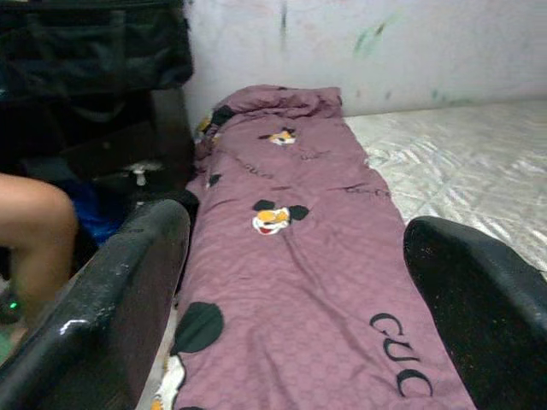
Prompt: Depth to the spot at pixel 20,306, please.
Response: 71.2 cm from the camera.

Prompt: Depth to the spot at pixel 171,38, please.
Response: 87.6 cm from the camera.

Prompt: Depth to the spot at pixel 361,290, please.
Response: 53.1 cm from the camera.

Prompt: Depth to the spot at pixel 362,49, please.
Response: 124.4 cm from the camera.

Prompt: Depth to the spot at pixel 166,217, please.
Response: 8.7 cm from the camera.

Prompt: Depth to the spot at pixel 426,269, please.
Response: 9.1 cm from the camera.

